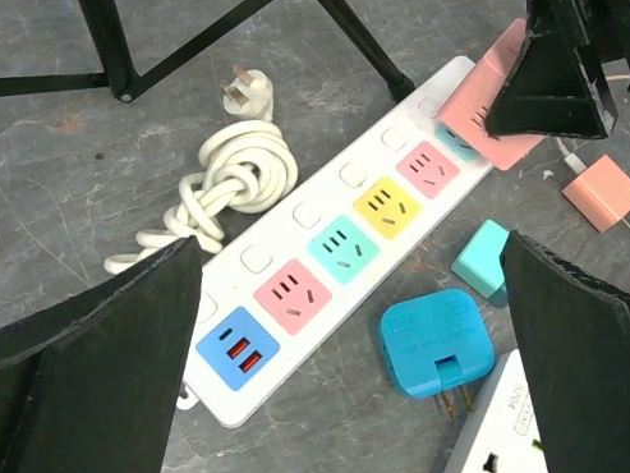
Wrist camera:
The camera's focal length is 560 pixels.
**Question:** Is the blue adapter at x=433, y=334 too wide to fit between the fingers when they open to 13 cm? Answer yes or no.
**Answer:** no

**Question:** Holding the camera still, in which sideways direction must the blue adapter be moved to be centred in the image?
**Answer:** left

